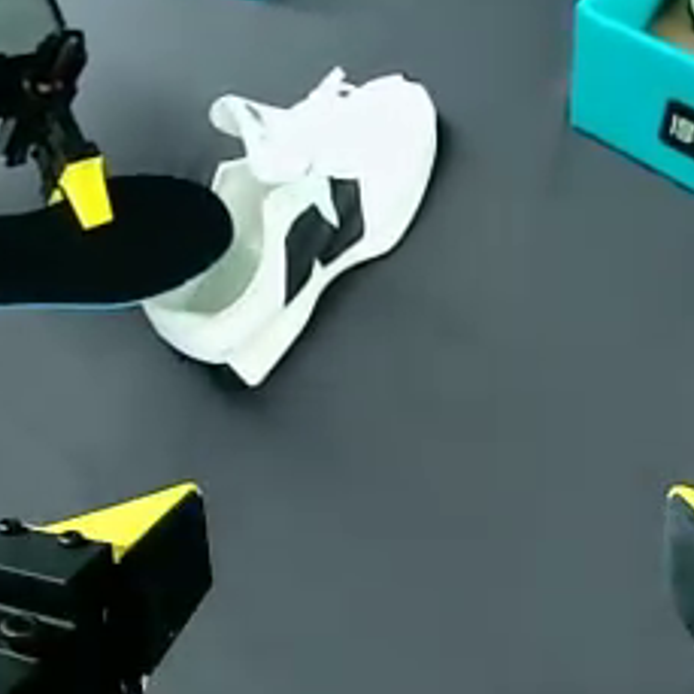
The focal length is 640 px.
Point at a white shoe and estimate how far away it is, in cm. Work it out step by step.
Pixel: (325, 186)
Edge pixels: (239, 377), (344, 77)
Span in the image = √((344 - 239)² + (377 - 77)²) = 318 px
Physical span ≈ 24.9 cm
Depth = focal length × physical span / span in the image = 640 × 24.9 / 318 = 50.1 cm
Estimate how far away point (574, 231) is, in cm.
49.9
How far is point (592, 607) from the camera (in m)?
0.388
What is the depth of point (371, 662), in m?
0.392
